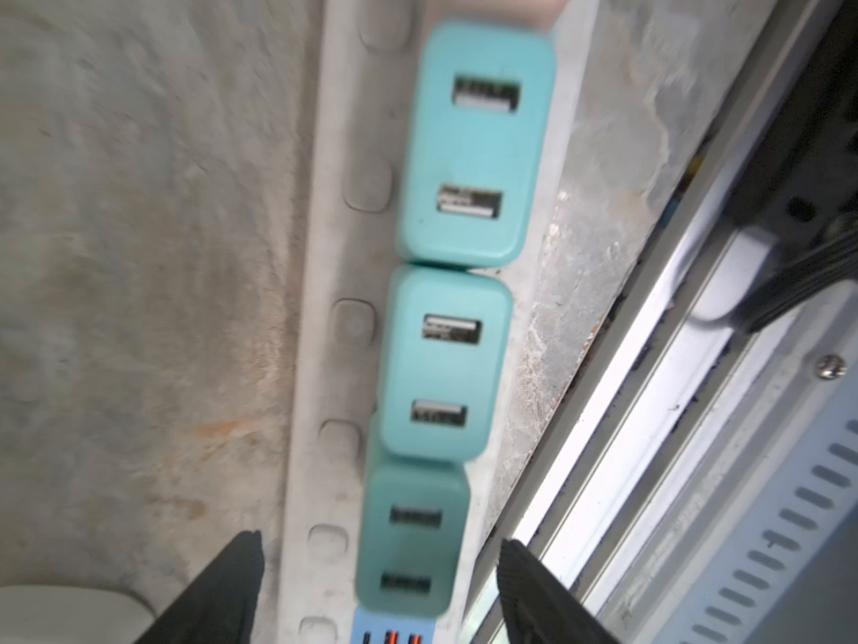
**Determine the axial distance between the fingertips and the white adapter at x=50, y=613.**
It's 3.9 centimetres.

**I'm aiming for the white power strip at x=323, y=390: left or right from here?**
Left, no doubt.

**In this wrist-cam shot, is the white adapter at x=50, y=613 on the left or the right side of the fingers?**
The answer is left.

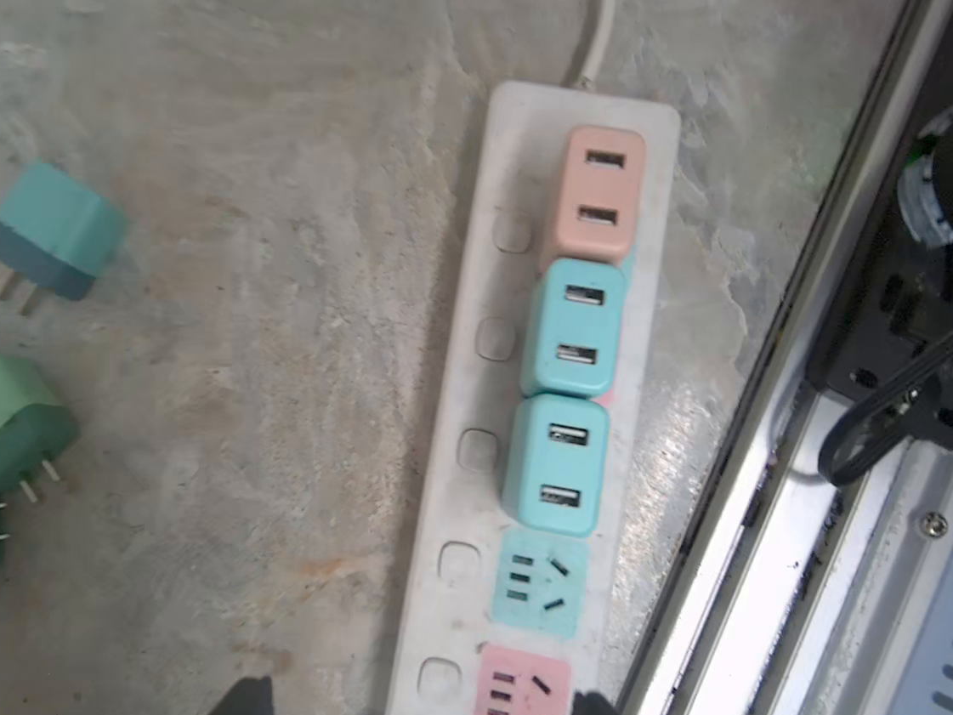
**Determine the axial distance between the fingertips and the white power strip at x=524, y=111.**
It's 19.5 centimetres.

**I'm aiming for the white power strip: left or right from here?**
Right, no doubt.

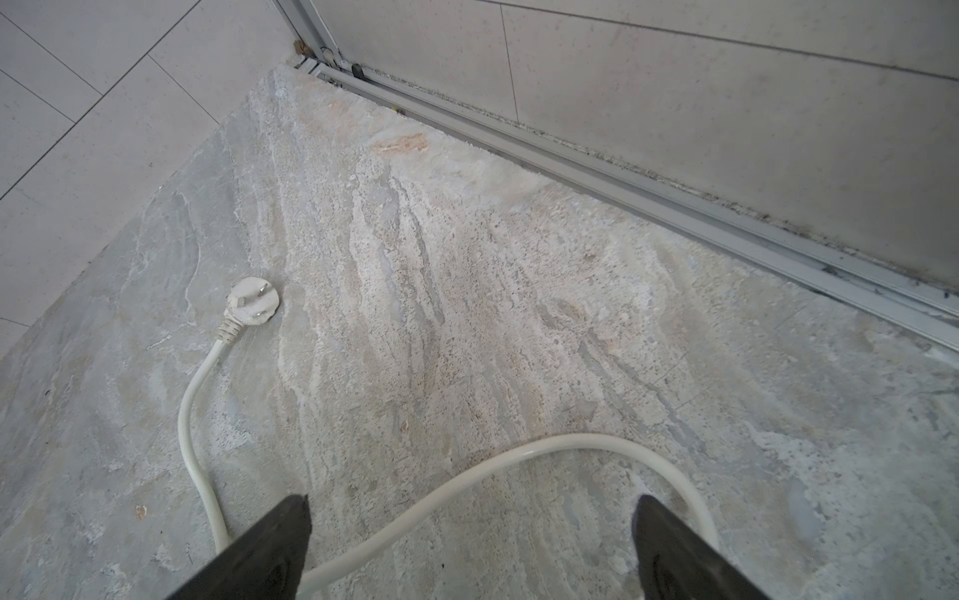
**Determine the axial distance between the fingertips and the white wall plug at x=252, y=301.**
It's 16.6 centimetres.

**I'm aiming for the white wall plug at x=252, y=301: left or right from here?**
Left, no doubt.

